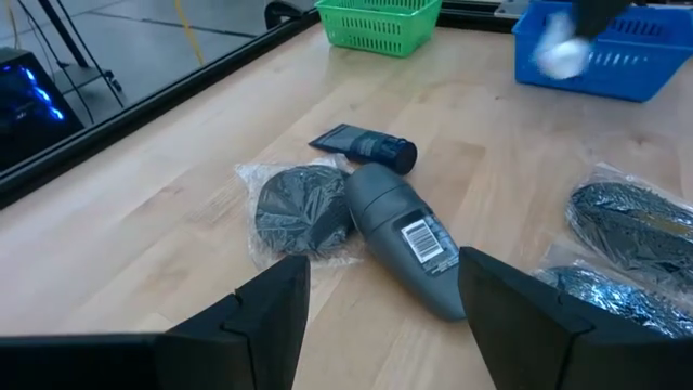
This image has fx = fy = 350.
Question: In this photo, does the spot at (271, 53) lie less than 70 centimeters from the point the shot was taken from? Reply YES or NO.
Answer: YES

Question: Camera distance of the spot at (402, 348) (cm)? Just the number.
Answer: 18.6

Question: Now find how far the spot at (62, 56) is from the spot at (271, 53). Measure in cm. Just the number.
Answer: 267.4

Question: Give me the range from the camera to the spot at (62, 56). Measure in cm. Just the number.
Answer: 232.8

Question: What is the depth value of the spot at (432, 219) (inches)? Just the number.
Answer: 8.1

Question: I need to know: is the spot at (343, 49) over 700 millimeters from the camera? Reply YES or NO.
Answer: NO

